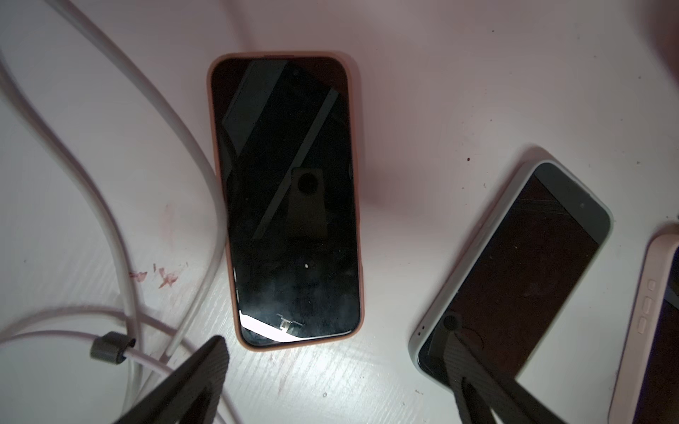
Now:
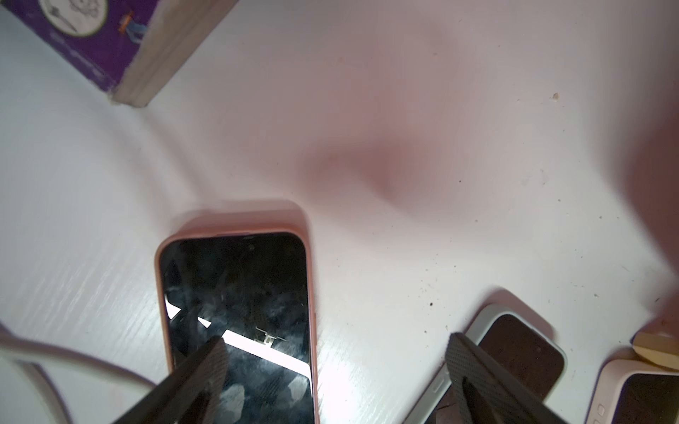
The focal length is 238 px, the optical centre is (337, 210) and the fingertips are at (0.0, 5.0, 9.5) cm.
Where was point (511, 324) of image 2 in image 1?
[551, 173]
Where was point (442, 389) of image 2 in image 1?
[484, 241]
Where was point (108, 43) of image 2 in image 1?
out of view
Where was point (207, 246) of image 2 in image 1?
[254, 68]
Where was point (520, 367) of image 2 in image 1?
[563, 224]
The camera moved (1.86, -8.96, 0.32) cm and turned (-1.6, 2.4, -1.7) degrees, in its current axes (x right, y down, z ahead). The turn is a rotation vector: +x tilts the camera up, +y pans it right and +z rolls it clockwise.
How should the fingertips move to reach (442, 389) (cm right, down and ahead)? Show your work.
In image 1: (484, 241)
Lens distortion: small
Without the rotation = (484, 241) rotated by (1.6, -2.4, 1.7) degrees = (469, 238)
Shift in y = 238 - 389 = -151 px
Pixels from centre = 238 - 210 = 28 px
Depth = (focal length * move down - pixels from centre * move ahead) / shift = (238 * (-8.96) - 28 * 0.32) / (-151) = (-2132.48 - 8.96) / (-151) = -2141.44 / (-151) = 14.2 cm
Right of the camera ~ 6.3 cm
Down from the camera ~ 10.0 cm
Offset = (right, down, depth) - fingertips = (6.3, 10.0, 14.2) - (0.0, 5.0, 9.5) = (6.3, 5.0, 4.7) cm
Is that point where the fingertips would close? no
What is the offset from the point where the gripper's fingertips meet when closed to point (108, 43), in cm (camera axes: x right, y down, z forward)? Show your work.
In image 1: out of view, so can't triangulate
Depth by eye ~ 9.3 cm
Right of the camera ~ -8.9 cm
Down from the camera ~ -6.1 cm
Offset = (right, down, depth) - fingertips = (-8.9, -6.1, 9.3) - (0.0, 5.0, 9.5) = (-8.9, -11.1, -0.2) cm
Is that point where the fingertips would close? no
